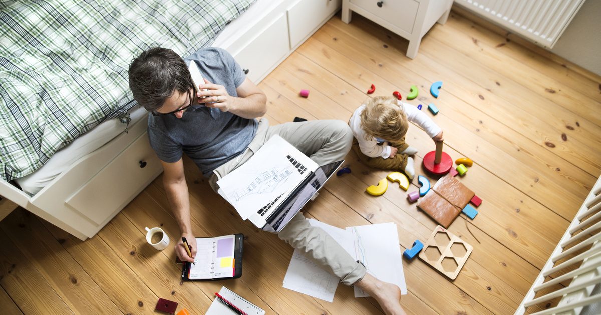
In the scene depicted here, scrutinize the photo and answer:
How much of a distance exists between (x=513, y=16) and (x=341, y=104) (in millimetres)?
998

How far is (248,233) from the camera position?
1.63 metres

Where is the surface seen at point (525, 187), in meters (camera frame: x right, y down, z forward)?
(1.01, 0.13, 1.67)

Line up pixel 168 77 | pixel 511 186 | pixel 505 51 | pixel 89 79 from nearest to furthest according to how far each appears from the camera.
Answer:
pixel 168 77 → pixel 89 79 → pixel 511 186 → pixel 505 51

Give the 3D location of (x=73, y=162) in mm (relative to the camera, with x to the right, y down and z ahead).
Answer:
(-821, 17, 1343)

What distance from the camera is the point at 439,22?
2.19 metres

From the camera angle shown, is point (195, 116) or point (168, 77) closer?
point (168, 77)

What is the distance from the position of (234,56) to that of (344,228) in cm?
93

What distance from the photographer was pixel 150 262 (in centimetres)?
160

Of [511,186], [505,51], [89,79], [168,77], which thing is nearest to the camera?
[168,77]

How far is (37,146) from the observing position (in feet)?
4.14

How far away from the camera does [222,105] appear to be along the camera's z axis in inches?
52.2

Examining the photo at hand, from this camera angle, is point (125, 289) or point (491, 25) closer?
point (125, 289)

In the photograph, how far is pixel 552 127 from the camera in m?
1.81

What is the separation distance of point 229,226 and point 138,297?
460 mm

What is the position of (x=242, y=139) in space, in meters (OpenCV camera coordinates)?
(-0.24, -0.07, 1.52)

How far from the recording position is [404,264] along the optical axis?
153 cm

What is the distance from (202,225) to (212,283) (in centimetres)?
26

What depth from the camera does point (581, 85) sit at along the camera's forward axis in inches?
75.6

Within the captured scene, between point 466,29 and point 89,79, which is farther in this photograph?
point 466,29

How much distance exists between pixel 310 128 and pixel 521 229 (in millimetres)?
994

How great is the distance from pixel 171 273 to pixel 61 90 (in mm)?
830

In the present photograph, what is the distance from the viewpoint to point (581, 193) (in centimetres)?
164
